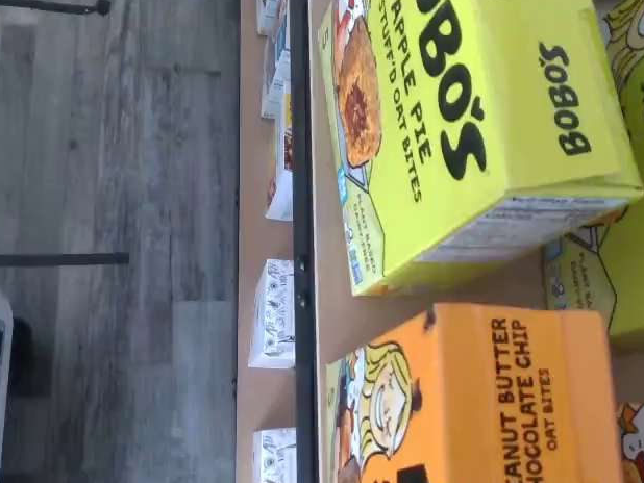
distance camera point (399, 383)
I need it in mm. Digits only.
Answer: 187
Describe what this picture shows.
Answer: It is a sideways view of packaged snack boxes on shelves, with a lime-green box and an orange box of oat bites closest to the camera.
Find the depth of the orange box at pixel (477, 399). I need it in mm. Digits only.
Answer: 158
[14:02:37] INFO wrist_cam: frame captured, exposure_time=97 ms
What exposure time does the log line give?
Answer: The exposure time is 97 ms.
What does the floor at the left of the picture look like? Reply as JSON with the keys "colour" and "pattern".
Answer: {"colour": "grey", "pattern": "wood-look planks"}
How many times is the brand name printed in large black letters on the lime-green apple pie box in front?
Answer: It is printed two times.
